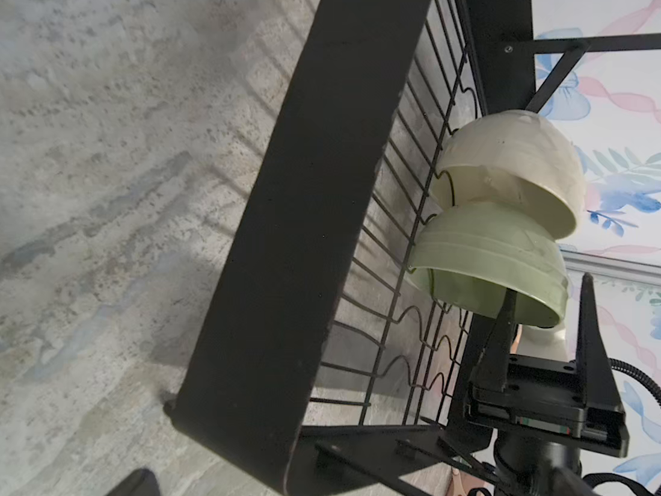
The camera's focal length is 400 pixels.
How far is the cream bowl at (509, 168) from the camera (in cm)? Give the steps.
True span: about 9.6 cm
Edge pixels: (443, 148), (585, 187)
Span in the image = sqrt((585 - 443)^2 + (187 - 148)^2) = 147 px
Distance = focal length * true span / span in the image = 400 * 9.6 / 147 = 26.1 cm
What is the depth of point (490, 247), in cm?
24.5
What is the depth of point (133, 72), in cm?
12.3
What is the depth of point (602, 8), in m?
0.376
